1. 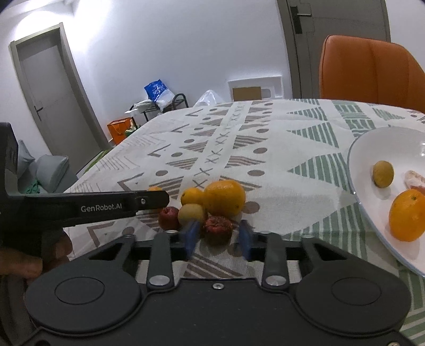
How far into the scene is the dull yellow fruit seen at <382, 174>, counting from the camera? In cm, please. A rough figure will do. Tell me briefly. About 14 cm.
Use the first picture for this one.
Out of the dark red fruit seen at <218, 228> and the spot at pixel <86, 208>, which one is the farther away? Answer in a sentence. The farther one is the dark red fruit seen at <218, 228>.
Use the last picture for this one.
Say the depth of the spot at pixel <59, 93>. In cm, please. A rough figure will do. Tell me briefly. Approximately 173 cm.
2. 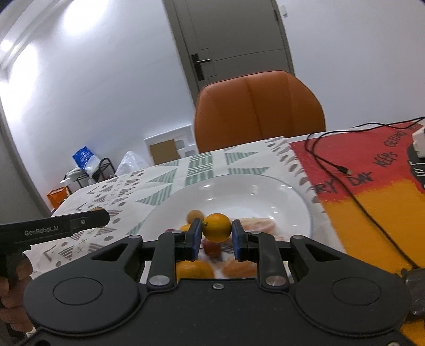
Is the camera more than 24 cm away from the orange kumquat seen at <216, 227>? No.
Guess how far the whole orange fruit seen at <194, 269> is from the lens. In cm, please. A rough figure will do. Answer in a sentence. The whole orange fruit seen at <194, 269> sits about 17 cm away.
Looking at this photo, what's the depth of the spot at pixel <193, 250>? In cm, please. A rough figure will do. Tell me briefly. 9 cm, roughly.
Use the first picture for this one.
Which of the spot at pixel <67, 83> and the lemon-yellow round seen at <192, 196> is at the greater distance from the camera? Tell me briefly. Farther: the spot at pixel <67, 83>
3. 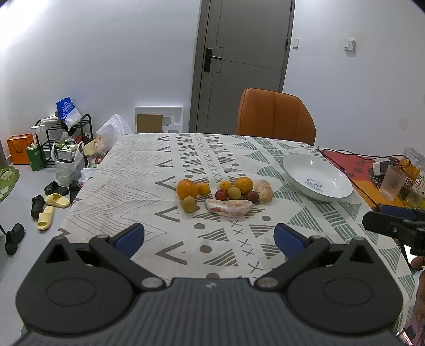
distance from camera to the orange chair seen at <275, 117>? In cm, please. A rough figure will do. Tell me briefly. 95 cm.
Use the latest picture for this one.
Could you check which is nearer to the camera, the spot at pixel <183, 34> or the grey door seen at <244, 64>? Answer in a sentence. That would be the spot at pixel <183, 34>.
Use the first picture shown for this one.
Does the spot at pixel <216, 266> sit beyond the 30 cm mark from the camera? No.
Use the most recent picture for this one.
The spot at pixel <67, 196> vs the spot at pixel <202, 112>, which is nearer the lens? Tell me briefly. Looks like the spot at pixel <67, 196>.
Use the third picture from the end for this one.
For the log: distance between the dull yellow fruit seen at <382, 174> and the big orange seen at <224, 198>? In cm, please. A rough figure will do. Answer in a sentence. My estimate is 16 cm.
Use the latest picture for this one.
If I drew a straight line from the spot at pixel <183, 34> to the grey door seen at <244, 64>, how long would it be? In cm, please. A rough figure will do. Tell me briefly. roughly 61 cm
